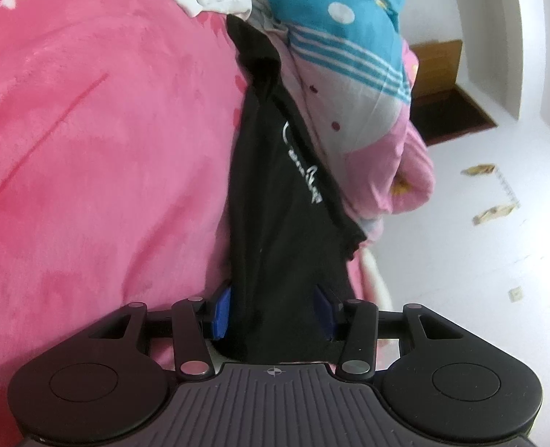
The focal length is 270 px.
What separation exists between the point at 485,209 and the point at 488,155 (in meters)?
0.530

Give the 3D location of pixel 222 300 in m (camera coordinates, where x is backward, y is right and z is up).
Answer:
(-0.112, -0.023, -0.033)

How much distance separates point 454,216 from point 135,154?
6.377 ft

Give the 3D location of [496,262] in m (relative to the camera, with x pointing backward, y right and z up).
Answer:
(-1.262, 1.372, -0.239)

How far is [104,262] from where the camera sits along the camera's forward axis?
0.087 metres

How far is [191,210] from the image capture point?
5.85 inches

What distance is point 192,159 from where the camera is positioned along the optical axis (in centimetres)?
16.3

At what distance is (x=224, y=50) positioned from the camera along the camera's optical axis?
294 millimetres

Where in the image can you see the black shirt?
[274,189]

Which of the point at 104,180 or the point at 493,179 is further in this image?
the point at 493,179

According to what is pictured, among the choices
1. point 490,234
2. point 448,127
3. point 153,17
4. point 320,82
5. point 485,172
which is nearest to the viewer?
point 153,17

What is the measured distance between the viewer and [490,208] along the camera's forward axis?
142.6 cm

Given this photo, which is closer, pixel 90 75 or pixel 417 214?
pixel 90 75

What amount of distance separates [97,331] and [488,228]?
77.40 inches

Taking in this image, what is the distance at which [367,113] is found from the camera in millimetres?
489

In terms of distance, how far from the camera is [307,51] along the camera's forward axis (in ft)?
1.520

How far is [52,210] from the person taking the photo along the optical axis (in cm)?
7.0

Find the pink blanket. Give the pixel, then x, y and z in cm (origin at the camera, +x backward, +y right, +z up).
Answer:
(92, 149), at (-9.2, -7.6, 3.1)

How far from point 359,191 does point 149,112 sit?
562 millimetres
